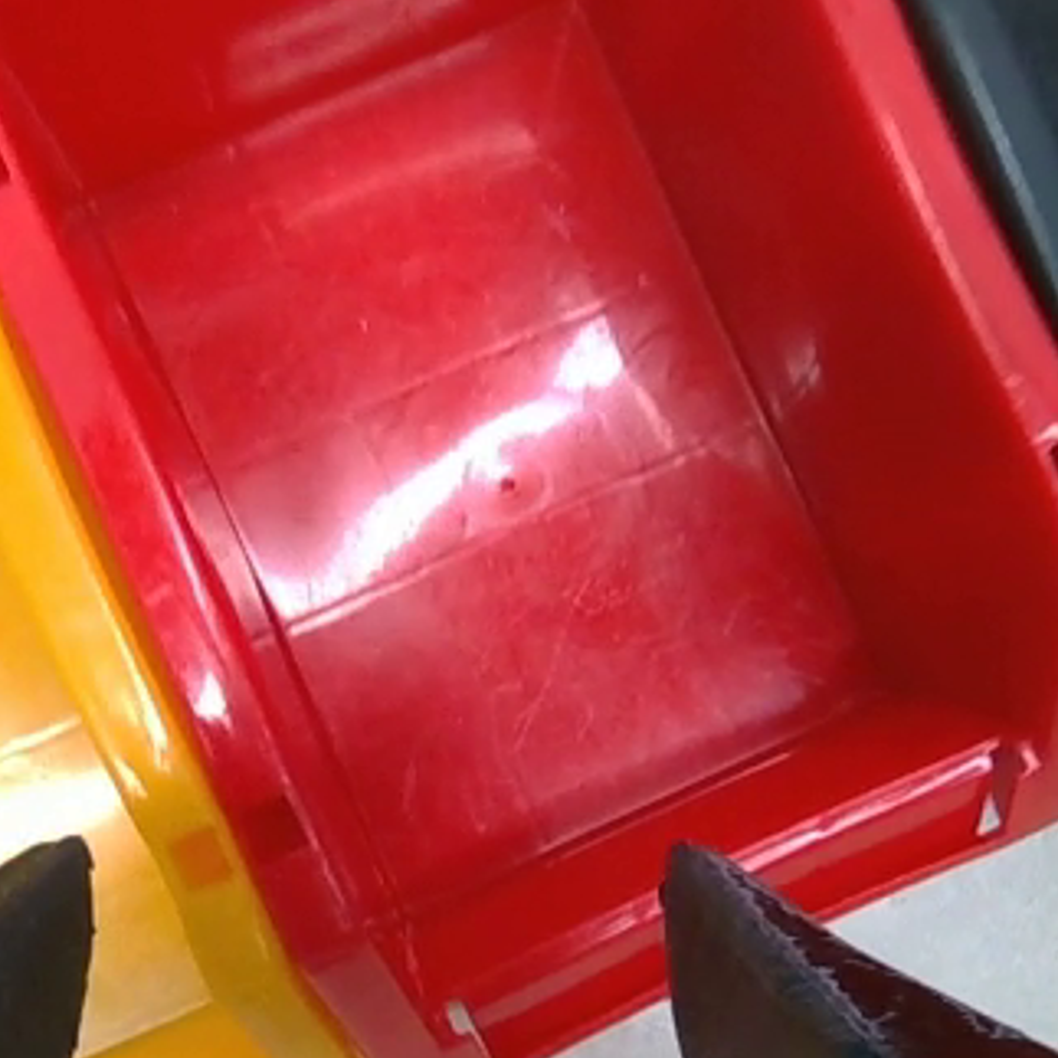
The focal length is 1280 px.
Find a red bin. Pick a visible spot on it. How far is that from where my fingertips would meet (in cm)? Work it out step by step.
Where the fingertips would meet: at (372, 870), depth ~ 14.8 cm
Red bin: at (587, 450), depth ~ 23.6 cm
Forward = object depth - fingertip depth = 23.6 - 14.8 = 8.8 cm
Right of the fingertips ~ 3.5 cm
Down from the fingertips ~ -6.3 cm
Distance = sqrt(forward**2 + right**2 + down**2) = sqrt(8.8**2 + 3.5**2 + (-6.3)**2) = 11.4 cm
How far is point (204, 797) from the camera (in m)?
0.16
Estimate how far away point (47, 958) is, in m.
0.13
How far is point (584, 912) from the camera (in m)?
0.20
